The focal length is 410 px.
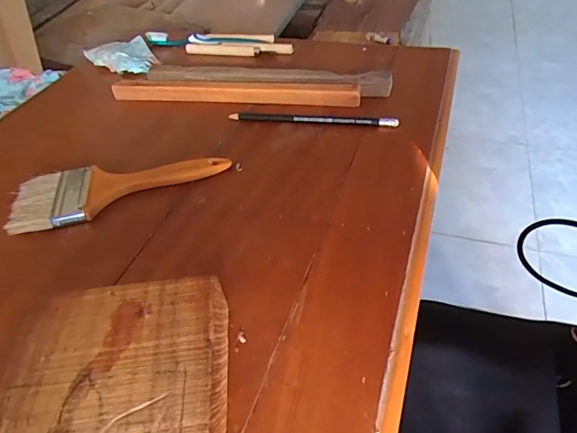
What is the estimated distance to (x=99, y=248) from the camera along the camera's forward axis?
0.339m

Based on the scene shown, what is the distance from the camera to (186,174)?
0.374 metres

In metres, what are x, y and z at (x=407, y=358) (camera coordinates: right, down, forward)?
(0.073, 0.088, 0.251)

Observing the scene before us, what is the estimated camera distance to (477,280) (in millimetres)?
1077

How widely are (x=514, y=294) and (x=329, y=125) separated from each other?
867 millimetres

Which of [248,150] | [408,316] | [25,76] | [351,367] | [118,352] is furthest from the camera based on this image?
[25,76]

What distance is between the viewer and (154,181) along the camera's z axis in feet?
1.222

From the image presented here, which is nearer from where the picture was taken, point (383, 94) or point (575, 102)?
point (383, 94)

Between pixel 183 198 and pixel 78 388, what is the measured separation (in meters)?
0.190

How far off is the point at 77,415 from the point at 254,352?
0.100 m

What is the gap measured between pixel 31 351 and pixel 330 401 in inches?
6.63

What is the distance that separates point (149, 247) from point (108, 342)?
11.2cm

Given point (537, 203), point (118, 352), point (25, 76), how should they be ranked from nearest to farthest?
point (118, 352) → point (25, 76) → point (537, 203)

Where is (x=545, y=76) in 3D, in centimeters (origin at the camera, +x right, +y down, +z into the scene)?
(111.8, -60.9, 178.0)

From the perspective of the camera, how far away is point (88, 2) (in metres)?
1.202

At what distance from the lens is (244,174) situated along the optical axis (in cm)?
38.3

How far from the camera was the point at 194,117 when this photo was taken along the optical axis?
18.59 inches

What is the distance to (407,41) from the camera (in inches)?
45.05

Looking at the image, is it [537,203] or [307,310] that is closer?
[307,310]

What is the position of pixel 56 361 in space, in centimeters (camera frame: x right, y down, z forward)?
(-12.5, 7.8, 22.0)

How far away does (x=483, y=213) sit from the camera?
1246mm

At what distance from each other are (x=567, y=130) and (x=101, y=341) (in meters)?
1.741

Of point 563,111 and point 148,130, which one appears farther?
point 563,111
